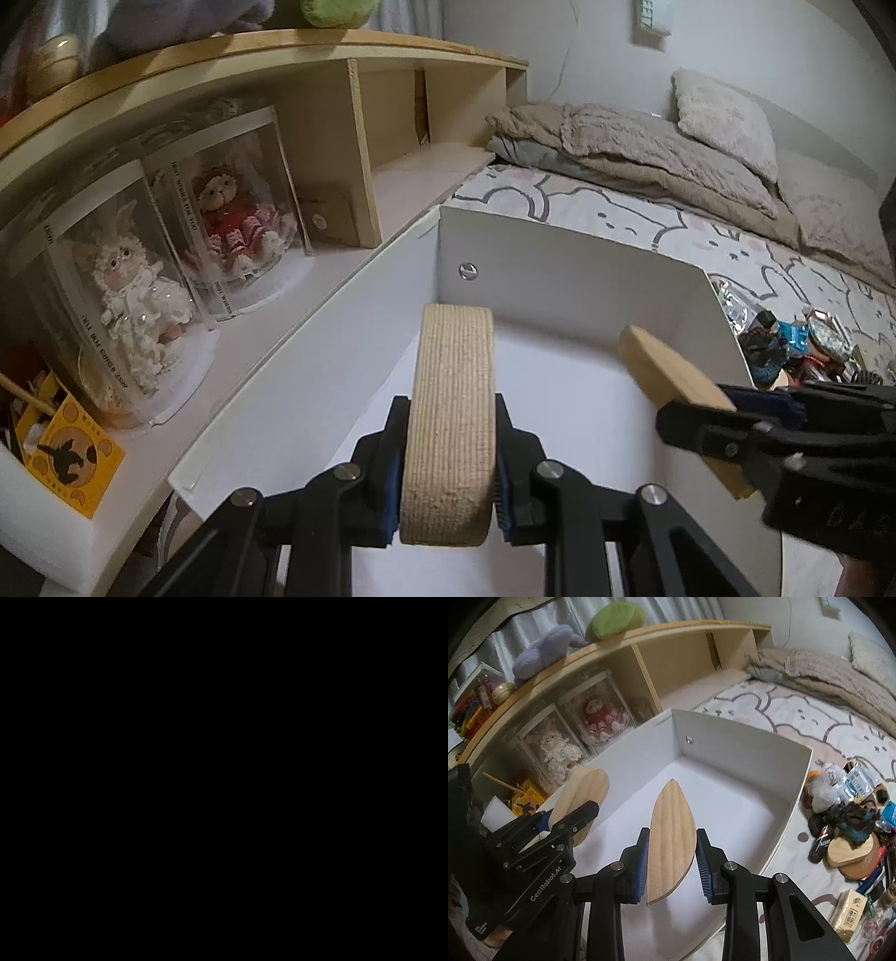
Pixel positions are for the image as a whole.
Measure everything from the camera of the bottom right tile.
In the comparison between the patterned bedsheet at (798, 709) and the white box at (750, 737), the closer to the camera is the white box.
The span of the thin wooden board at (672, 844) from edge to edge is 3.0 centimeters.
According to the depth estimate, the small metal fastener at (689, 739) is 33.7 centimeters from the camera.
